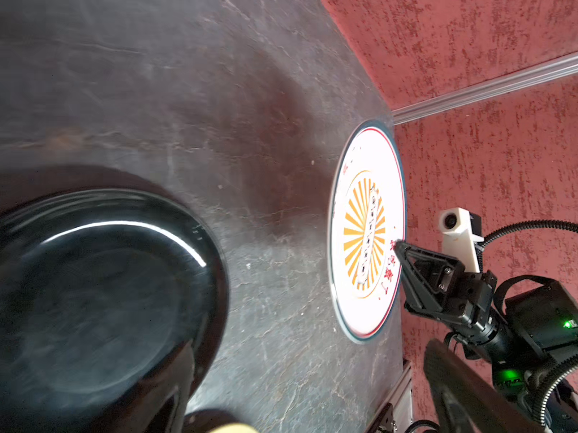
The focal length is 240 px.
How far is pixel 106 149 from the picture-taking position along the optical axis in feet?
0.561

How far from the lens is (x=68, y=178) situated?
156mm

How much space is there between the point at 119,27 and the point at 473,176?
79.9cm

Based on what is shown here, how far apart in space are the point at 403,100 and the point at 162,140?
756 millimetres

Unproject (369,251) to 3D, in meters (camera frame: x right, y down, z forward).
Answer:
(0.077, 0.031, 0.227)

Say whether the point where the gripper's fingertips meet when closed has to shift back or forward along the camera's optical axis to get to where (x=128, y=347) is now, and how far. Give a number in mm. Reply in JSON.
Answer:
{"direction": "forward", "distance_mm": 75}

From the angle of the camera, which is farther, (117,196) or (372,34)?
(372,34)

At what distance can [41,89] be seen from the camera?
15.0 cm

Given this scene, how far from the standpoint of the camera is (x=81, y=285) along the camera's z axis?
0.499 feet

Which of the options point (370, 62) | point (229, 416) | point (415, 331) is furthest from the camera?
point (415, 331)

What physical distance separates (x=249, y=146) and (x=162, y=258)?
137 millimetres

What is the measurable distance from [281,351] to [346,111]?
1.335 feet

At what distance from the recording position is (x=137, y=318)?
174 millimetres

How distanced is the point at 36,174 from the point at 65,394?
0.375ft

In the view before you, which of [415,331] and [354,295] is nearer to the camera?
[354,295]

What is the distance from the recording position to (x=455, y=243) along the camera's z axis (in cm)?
30.6

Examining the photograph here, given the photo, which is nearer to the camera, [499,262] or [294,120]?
[294,120]

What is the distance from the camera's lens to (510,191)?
0.597 metres

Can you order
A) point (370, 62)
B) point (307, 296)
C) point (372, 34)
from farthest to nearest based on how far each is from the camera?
point (370, 62)
point (372, 34)
point (307, 296)

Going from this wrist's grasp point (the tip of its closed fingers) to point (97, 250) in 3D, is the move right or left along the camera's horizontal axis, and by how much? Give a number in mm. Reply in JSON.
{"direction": "left", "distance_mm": 121}

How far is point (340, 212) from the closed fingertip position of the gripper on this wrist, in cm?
10.6

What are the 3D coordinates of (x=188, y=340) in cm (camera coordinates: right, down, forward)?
(-7.6, 8.9, 19.6)

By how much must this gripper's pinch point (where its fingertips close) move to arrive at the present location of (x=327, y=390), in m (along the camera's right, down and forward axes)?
(0.051, 0.186, 0.258)

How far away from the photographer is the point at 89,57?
168mm

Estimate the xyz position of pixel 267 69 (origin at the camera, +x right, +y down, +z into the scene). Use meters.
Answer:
(-0.025, -0.166, 0.297)

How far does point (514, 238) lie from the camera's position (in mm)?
582

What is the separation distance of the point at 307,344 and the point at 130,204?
26.2cm
